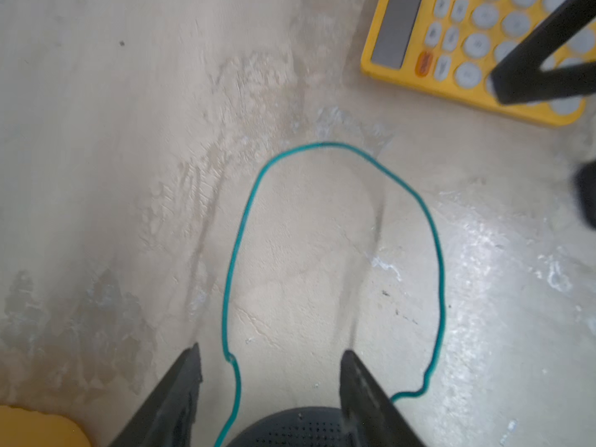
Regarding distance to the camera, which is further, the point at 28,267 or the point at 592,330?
the point at 28,267

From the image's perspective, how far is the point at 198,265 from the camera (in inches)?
8.37

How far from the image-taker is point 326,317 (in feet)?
0.670

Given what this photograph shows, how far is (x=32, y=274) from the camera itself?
0.223 m

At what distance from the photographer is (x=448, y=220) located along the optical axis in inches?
7.95

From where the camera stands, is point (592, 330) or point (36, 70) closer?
point (592, 330)

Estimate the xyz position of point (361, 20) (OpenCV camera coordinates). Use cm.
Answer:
(4.8, -14.6, 21.3)

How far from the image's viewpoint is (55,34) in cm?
23.4

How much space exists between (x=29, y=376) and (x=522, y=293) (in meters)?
0.371

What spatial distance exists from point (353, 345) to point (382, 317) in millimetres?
27

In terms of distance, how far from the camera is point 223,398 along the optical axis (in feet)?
0.678

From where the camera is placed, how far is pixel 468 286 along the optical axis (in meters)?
0.199

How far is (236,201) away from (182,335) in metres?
0.104

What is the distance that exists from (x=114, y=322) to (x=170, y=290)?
0.053m

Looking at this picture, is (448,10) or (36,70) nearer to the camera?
(448,10)

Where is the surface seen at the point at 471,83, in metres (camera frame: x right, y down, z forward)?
(0.112, -0.086, 0.191)

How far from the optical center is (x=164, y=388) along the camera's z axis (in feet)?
0.244
